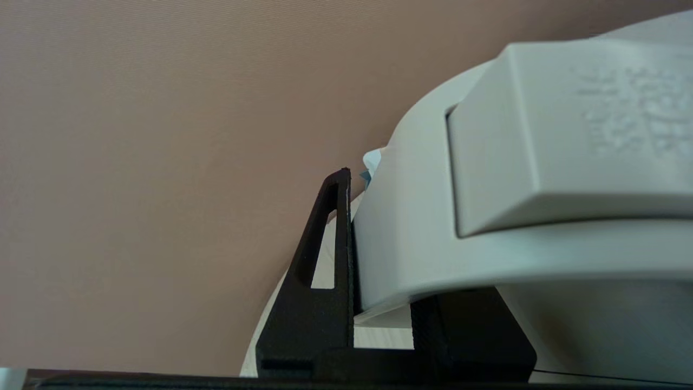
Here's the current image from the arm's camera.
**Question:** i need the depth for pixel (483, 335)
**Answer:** It's roughly 0.076 m from the lens.

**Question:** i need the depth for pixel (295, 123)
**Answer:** It's roughly 0.424 m from the lens.

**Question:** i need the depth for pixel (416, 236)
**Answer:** It's roughly 0.067 m from the lens.

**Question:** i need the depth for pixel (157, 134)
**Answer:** It's roughly 0.367 m from the lens.

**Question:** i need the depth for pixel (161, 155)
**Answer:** It's roughly 0.384 m from the lens.

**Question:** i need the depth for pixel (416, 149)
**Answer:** It's roughly 0.072 m from the lens.

